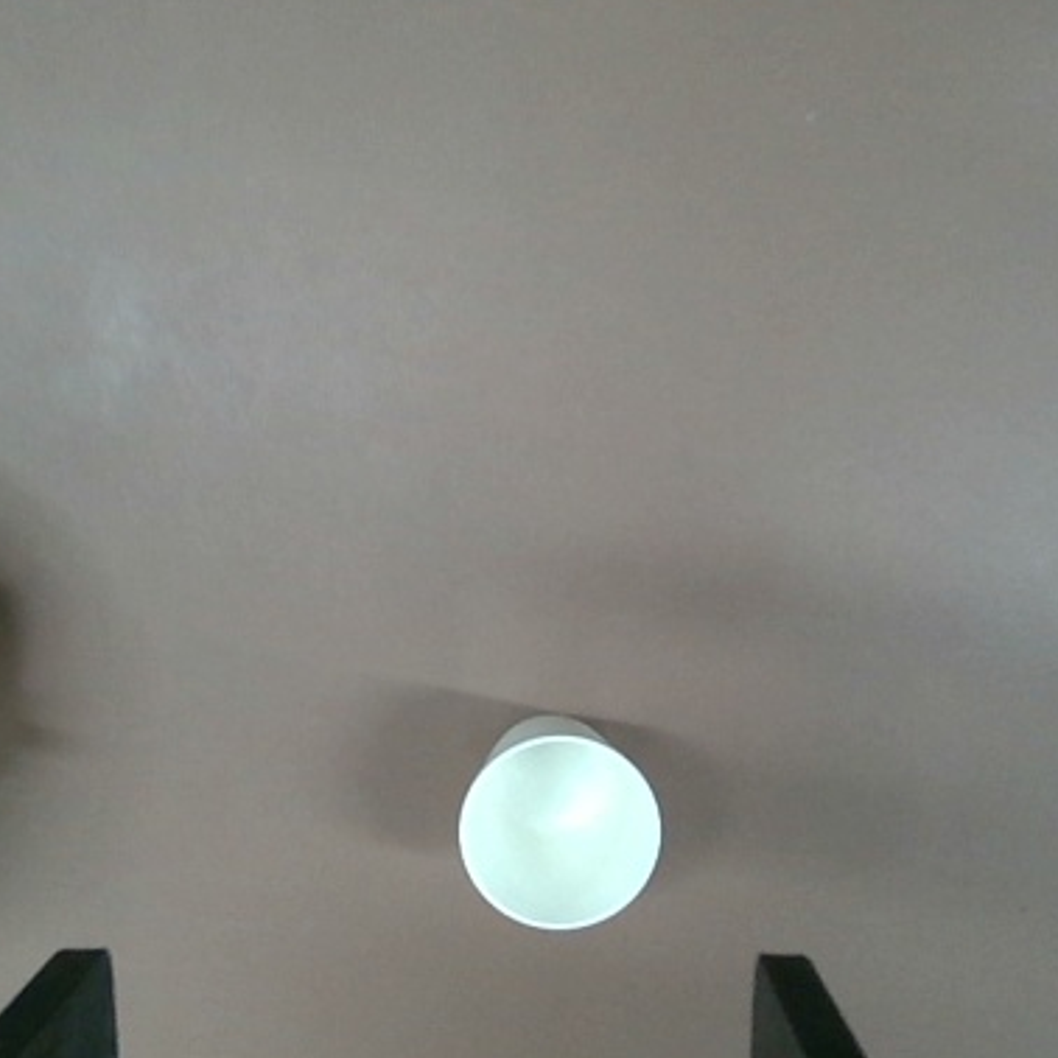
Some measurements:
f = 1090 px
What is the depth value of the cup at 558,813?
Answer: 0.429 metres
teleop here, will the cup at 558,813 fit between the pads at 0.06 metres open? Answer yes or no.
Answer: no
